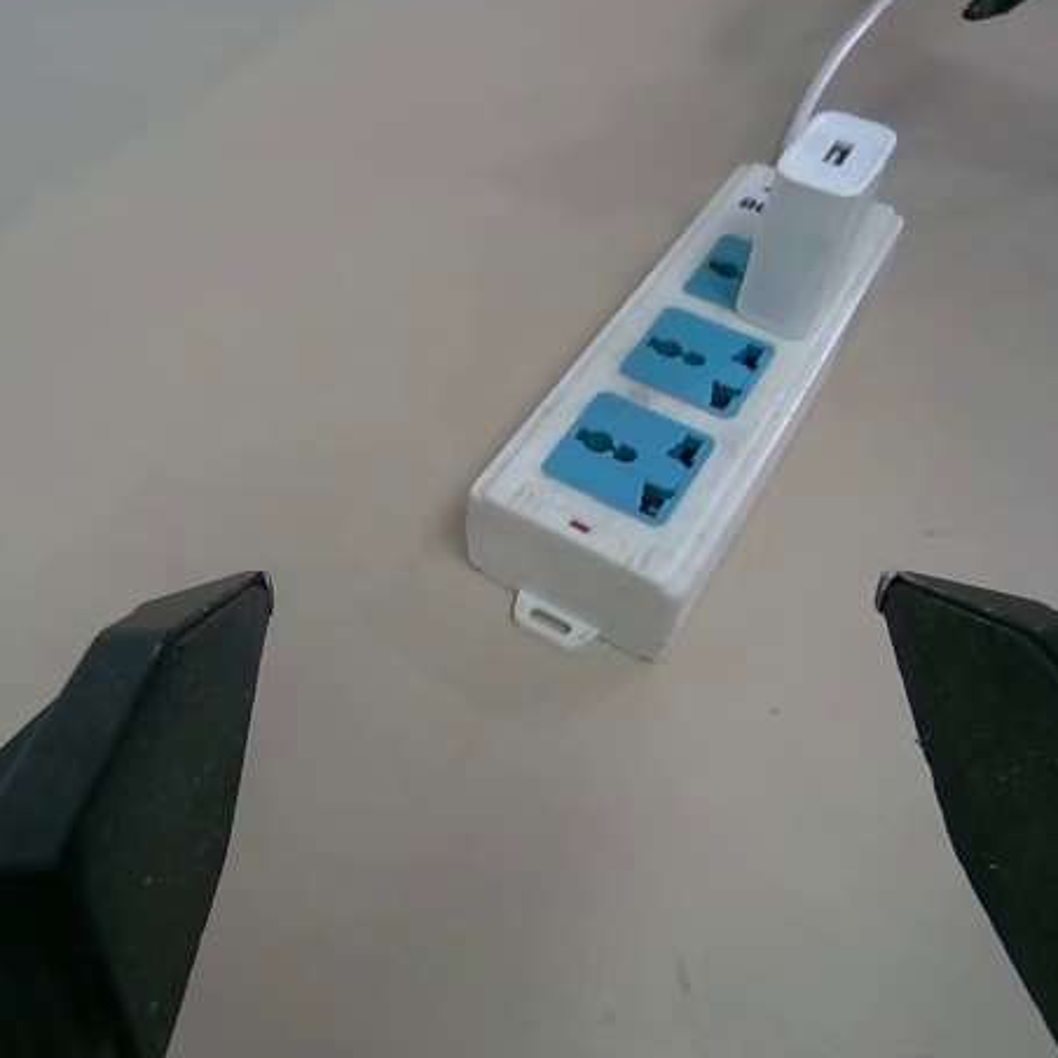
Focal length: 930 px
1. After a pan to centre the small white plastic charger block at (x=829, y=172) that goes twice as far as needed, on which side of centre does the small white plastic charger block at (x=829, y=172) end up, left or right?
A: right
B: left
B
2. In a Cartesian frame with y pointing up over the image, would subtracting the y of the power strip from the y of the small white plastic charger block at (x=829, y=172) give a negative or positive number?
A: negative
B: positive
B
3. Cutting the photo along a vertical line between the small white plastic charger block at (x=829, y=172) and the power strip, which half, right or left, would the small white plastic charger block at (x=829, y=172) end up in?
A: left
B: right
B
